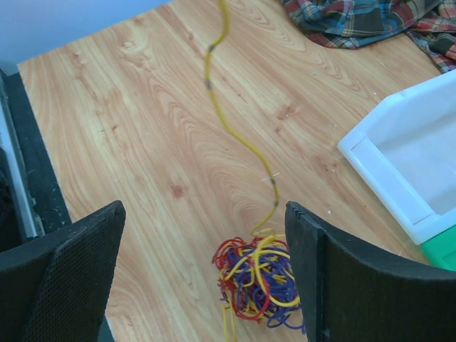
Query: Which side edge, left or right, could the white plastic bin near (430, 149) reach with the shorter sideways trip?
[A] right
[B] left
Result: [A] right
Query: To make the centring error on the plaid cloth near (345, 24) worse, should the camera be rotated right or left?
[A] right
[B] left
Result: [B] left
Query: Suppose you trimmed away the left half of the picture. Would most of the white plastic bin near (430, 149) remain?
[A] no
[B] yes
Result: [B] yes
